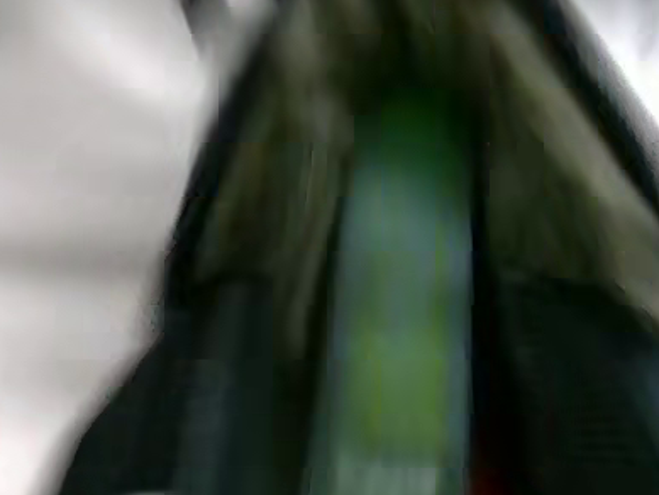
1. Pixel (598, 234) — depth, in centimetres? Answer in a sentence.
In this image, the depth of pixel (598, 234) is roughly 8.6 centimetres.
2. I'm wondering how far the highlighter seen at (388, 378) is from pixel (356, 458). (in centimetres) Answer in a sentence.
The real-world distance between pixel (356, 458) and the highlighter seen at (388, 378) is approximately 1.0 centimetres.
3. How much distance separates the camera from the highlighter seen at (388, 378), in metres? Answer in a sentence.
Seen from the camera, the highlighter seen at (388, 378) lies at a depth of 0.085 metres.
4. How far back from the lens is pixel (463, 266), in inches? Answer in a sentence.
The estimated depth of pixel (463, 266) from the camera is 3.6 inches.
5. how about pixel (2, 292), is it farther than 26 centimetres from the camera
no
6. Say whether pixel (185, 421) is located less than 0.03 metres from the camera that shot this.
no
